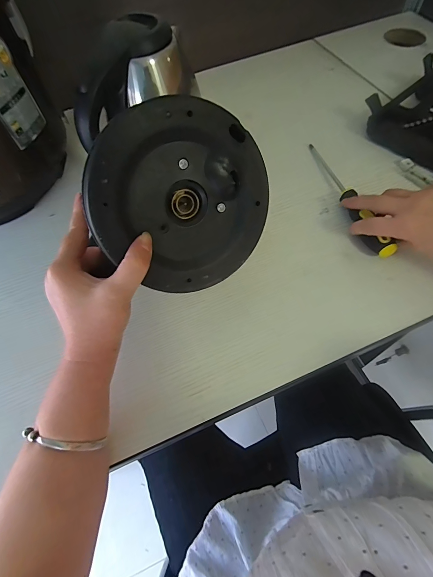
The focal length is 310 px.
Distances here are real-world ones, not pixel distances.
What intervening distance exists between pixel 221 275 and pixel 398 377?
0.689 metres

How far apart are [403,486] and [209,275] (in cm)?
38.0

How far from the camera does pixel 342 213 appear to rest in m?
0.405

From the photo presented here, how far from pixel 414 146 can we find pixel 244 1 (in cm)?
38.3

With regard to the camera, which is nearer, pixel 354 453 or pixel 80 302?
pixel 80 302

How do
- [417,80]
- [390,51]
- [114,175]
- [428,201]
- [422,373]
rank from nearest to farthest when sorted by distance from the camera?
[114,175] < [428,201] < [417,80] < [390,51] < [422,373]

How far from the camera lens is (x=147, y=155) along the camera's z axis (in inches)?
8.92

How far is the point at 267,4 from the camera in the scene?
543 mm

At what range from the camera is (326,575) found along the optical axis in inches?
8.25

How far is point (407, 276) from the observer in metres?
0.346

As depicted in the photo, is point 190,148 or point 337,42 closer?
point 190,148

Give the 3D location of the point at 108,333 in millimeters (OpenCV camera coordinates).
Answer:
(-86, 36, 245)

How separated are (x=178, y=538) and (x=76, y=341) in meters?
0.389

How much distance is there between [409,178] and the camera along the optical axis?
1.405ft

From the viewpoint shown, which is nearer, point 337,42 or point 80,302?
point 80,302

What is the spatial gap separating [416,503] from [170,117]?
1.149 ft

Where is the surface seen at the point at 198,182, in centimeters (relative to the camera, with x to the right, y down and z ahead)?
(-1.4, -8.7, 25.2)

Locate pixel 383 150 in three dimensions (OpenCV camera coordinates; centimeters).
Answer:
(25.3, -20.9, 46.5)

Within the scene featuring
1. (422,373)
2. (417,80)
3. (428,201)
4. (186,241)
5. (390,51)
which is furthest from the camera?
(422,373)

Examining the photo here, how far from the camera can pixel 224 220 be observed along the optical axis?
0.885ft

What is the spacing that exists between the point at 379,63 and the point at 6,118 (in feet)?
2.105

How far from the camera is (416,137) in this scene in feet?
1.453

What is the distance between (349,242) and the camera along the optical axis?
1.269 feet
